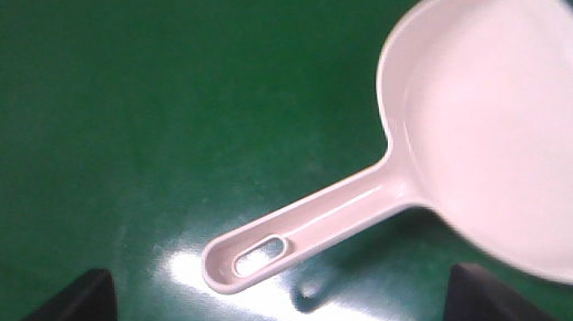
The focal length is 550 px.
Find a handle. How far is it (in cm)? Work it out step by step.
Position in the image: (243, 257)
Edge pixels: (205, 276), (401, 178)
Apparent size = √((401 − 205)² + (276 − 178)²) = 219 px
True size ≈ 12.0 cm
Distance from the camera = focal length × true size / apparent size = 550 × 12.0 / 219 = 30.1 cm
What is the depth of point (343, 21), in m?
0.432
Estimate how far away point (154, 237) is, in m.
0.406
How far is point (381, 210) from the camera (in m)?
0.295
